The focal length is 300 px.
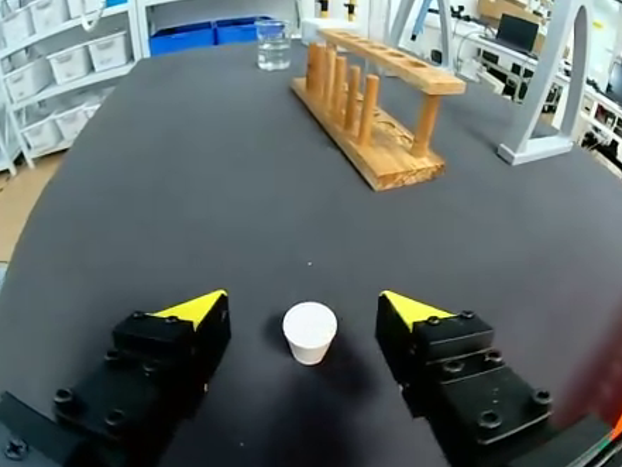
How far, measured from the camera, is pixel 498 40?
149.9 centimetres

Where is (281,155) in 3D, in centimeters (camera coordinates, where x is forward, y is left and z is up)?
(25.0, 2.6, 6.7)

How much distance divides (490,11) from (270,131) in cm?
339.6

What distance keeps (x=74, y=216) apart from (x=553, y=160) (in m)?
0.500

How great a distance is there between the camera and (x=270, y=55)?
432 mm

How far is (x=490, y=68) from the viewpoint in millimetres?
2481

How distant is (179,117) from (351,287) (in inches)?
11.17

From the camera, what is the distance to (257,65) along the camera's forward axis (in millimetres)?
474

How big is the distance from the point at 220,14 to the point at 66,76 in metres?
1.268

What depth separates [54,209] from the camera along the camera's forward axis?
0.613 feet

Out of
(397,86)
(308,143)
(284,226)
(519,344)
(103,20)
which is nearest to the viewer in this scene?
(519,344)

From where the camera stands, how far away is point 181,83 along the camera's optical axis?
40.4cm

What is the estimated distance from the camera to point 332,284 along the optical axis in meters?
0.160

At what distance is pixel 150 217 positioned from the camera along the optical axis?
0.190 meters

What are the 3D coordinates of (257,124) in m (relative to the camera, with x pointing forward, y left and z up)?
(0.292, 0.056, 0.112)

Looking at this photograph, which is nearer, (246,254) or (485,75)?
(246,254)

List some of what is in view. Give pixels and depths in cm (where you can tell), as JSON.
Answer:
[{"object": "rack", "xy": [377, 113]}, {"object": "small white stopper", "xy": [309, 332], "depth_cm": 11.3}]

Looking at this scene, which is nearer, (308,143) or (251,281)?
(251,281)
